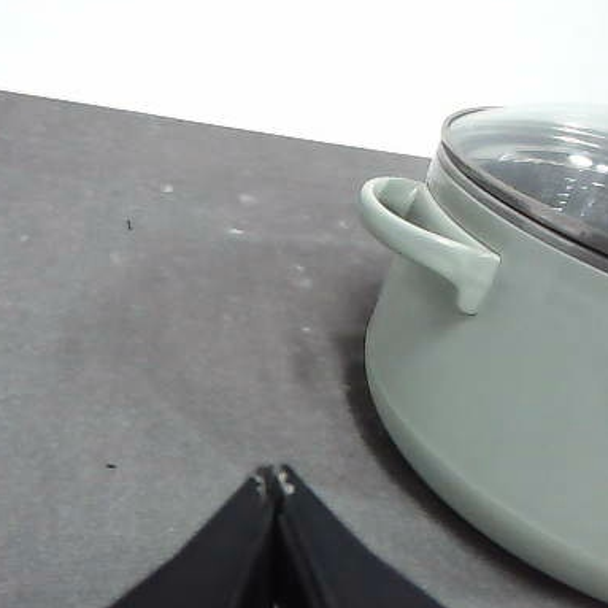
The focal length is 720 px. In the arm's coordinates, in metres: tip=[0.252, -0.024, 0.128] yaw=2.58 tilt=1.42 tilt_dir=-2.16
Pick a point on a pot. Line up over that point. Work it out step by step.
Pot: at (565, 391)
Going straight down, the gripper lands: below the image
Gap right in the image ~ 0.107 m
Gap up in the image ~ 0.104 m
Image right, in the arm's axes = (cos(yaw), sin(yaw)) = (cos(2.58), sin(2.58)) = (-0.846, 0.533)
Image up, in the arm's axes = (-sin(yaw), cos(yaw)) = (-0.533, -0.846)
Move = gap right * image right + gap up * image up = 0.107 * (-0.846, 0.533) + 0.104 * (-0.533, -0.846) = (-0.146, -0.031) m
Target = tip + move = (0.252, -0.024) + (-0.146, -0.031) = (0.106, -0.055) m
Distance to move = sqrt((-0.146)**2 + (-0.031)**2) = 0.149 m
Already lined up (within 0.02 m)? 0.149 >= 0.02, so no
